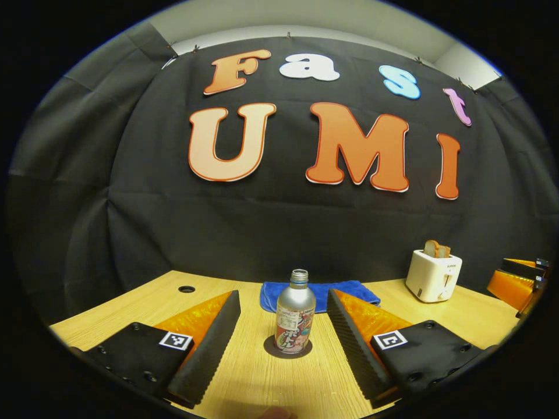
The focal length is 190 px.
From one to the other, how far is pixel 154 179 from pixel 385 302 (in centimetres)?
92.7

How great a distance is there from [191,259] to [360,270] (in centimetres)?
60.7

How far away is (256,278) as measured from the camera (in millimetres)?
594

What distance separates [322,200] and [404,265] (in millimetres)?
462

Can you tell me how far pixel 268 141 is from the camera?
0.564 m

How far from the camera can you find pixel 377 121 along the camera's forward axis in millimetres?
544

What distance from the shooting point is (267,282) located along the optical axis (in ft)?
1.818

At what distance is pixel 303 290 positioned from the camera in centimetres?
25.7

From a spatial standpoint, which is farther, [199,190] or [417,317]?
[199,190]

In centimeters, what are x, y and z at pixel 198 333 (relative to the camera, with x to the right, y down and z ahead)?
(-4.7, 7.9, 7.6)

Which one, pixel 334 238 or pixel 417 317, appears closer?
pixel 417 317

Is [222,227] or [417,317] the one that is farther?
[222,227]

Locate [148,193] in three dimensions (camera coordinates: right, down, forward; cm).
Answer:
(-48.3, -6.9, 56.4)

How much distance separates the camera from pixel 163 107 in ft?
1.841

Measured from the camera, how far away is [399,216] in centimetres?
56.6

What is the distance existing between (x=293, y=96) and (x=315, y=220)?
0.514 m

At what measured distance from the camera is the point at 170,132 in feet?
1.850

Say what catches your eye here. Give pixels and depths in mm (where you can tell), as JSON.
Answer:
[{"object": "dark coaster", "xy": [271, 350], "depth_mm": 256}, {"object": "blue towel", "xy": [343, 289]}, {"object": "white toaster", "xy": [432, 275], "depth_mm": 393}]
